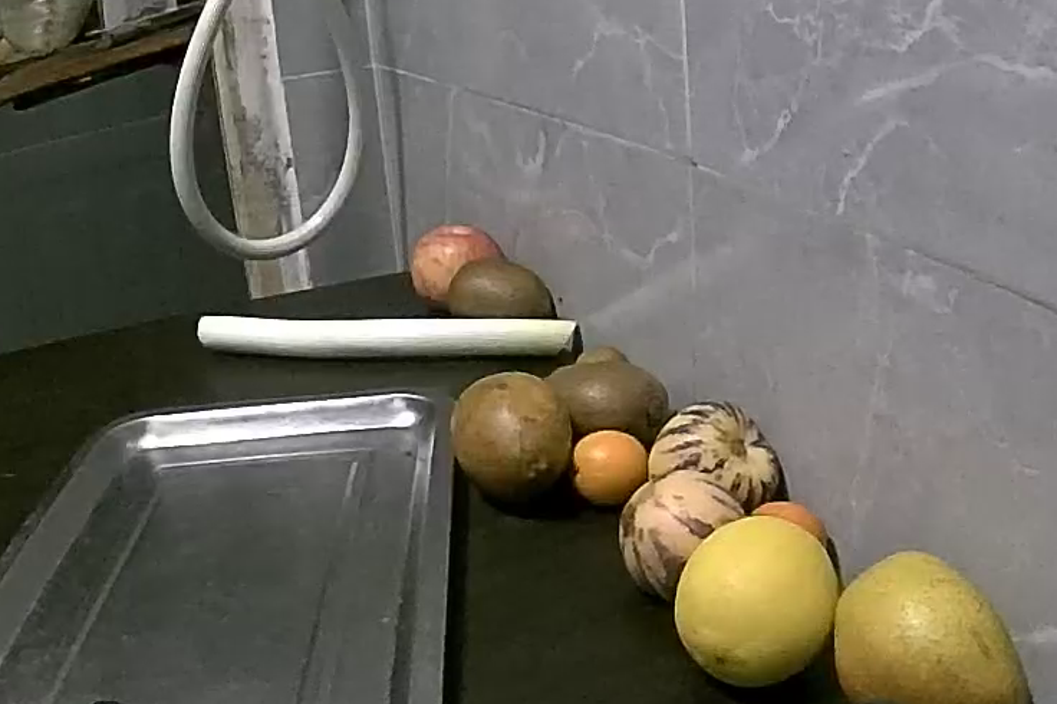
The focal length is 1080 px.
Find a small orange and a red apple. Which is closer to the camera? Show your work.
Small orange: pixel (608, 461), depth ≈ 48.1 cm
Red apple: pixel (451, 250), depth ≈ 72.2 cm
Compare the depths: 48.1 < 72.2
Closer to the camera: small orange
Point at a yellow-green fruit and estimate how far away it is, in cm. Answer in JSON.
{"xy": [928, 645], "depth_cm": 31.4}
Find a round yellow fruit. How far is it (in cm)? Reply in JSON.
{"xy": [759, 598], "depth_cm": 35.0}
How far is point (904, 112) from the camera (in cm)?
32.2
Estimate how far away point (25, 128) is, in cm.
126.0
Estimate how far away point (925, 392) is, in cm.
35.0
